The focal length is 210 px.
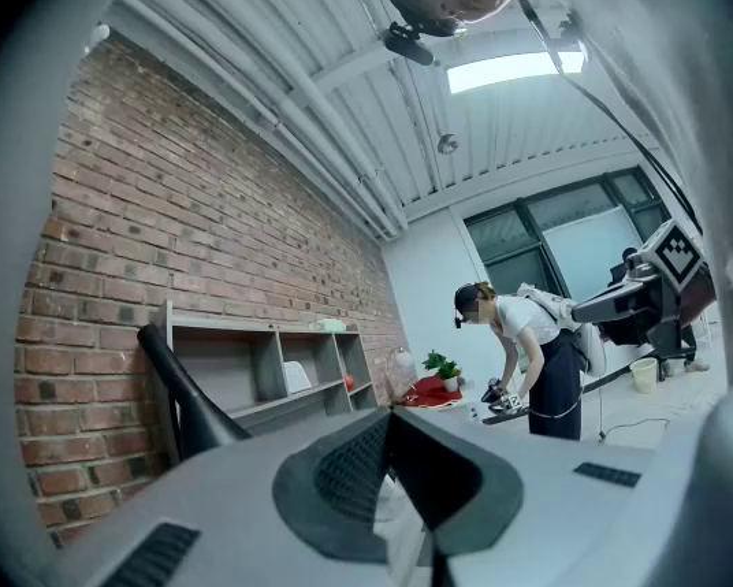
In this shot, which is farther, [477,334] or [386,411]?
[477,334]

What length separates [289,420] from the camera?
26.07 inches

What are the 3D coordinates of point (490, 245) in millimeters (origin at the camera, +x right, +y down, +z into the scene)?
(1675, -682, 2517)

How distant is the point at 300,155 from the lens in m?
1.397

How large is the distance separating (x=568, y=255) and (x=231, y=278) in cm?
343.8

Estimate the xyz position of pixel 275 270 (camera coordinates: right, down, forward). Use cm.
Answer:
(-41.6, -10.9, 91.9)

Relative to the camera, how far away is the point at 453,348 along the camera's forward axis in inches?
85.39

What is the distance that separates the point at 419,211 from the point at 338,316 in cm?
201.1

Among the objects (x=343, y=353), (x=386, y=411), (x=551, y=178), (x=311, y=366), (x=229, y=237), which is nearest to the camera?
(x=386, y=411)

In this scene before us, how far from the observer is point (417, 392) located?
1.548m

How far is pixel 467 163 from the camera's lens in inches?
82.79

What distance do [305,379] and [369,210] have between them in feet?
6.216

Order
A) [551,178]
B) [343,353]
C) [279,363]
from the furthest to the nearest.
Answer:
[551,178], [343,353], [279,363]

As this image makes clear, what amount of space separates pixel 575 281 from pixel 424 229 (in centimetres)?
213.2

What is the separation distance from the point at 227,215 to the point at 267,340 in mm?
547

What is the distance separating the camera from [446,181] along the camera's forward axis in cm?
235.8

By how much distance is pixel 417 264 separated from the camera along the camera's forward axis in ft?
8.368

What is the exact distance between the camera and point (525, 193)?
2.322 metres

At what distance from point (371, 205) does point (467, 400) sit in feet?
5.929

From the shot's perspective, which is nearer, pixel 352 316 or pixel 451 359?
pixel 352 316

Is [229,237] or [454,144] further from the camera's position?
[454,144]

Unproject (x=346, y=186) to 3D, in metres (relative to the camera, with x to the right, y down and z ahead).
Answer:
(-0.188, -0.954, 1.759)

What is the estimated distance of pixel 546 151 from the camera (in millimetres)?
1879
